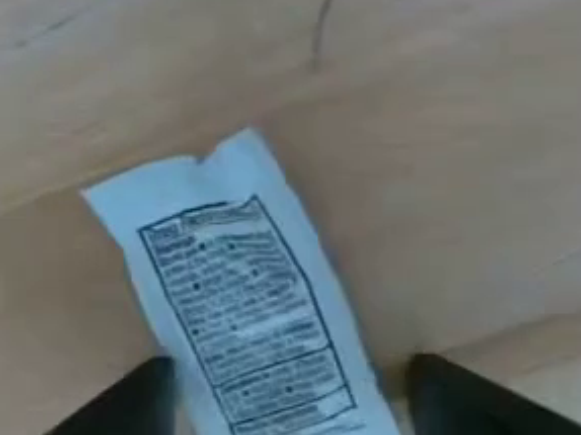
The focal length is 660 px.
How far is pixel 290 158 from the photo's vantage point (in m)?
0.096

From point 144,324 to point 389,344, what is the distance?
39 millimetres

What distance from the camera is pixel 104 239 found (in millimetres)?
97

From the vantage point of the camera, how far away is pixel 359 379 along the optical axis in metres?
0.107

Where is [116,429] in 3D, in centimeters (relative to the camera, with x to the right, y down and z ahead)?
(-2.1, 2.5, 7.5)

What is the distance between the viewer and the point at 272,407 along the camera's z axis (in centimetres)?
10.7

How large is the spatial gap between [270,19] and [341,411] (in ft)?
0.205

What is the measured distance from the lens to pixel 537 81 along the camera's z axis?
0.097 metres

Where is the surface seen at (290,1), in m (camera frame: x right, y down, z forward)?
(0.000, -0.029, 0.090)

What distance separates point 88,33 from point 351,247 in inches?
1.92

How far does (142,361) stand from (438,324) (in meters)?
0.048

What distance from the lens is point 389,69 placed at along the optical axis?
9.4cm

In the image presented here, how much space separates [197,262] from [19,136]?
3.2cm

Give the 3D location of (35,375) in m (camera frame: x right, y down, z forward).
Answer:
(-0.042, 0.026, 0.102)

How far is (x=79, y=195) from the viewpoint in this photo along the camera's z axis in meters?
0.095

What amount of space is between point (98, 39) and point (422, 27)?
0.044m

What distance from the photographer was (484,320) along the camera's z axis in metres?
0.106

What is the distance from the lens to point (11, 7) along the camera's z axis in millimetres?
87
